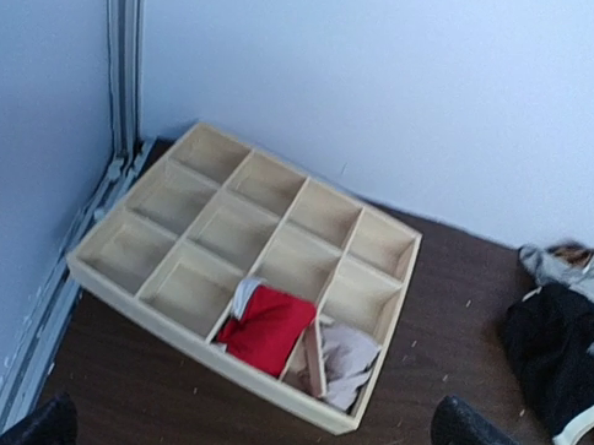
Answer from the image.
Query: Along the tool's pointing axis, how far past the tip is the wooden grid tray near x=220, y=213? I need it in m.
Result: 0.381 meters from the fingertips.
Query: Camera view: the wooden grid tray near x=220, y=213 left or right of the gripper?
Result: It's left for the wooden grid tray near x=220, y=213.
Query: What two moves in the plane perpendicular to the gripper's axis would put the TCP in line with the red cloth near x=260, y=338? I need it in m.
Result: Aligning the claw with the red cloth near x=260, y=338 in the gripper frame takes 0.006 meters to the right and 0.184 meters down.
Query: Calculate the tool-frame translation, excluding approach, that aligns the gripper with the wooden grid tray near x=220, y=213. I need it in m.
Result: It's 0.042 meters to the left and 0.121 meters down in the gripper's frame.
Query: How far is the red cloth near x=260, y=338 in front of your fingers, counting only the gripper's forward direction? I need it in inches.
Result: I'd say 9.2 inches.
